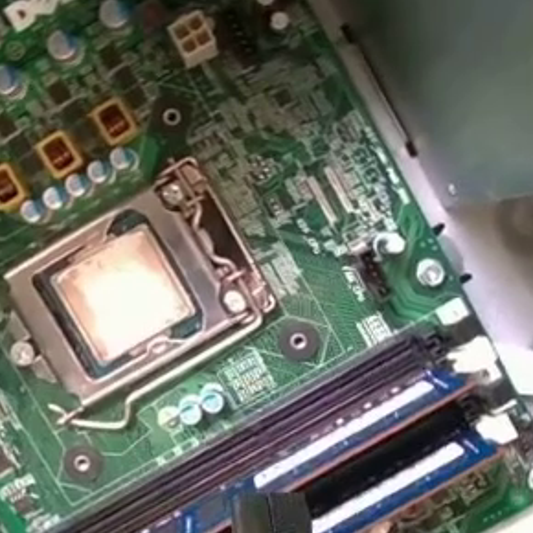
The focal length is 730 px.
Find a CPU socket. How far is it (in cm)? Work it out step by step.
Pixel: (155, 287)
Edges: (33, 369), (239, 237)
Apparent span = sqrt((239 - 33)^2 + (369 - 237)^2) = 245 px
Actual span ≈ 7.2 cm
Depth = focal length * actual span / apparent span = 730 * 7.2 / 245 = 21.5 cm
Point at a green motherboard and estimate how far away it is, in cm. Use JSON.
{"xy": [76, 210], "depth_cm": 21.1}
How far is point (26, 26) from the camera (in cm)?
20.7
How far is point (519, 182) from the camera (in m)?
0.163
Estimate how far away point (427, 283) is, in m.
0.212
